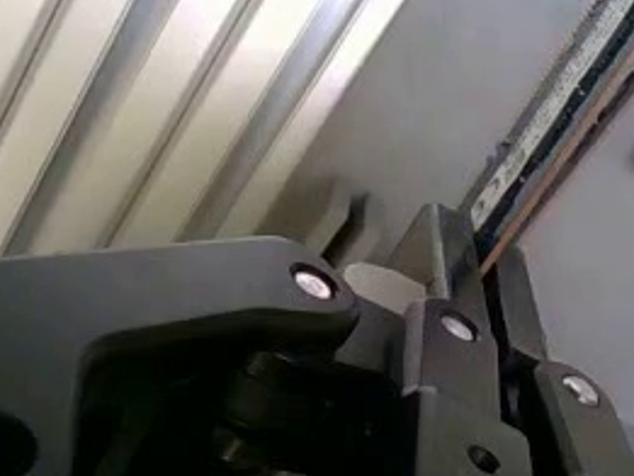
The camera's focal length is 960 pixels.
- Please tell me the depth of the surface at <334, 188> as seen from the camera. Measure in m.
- 0.262 m
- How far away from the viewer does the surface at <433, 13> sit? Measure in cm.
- 24.3 cm
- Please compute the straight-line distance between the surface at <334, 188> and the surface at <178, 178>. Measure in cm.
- 4.3 cm
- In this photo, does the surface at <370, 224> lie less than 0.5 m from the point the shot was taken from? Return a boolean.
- true
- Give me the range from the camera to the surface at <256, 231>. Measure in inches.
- 10.7 in
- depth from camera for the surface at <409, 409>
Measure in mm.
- 95 mm
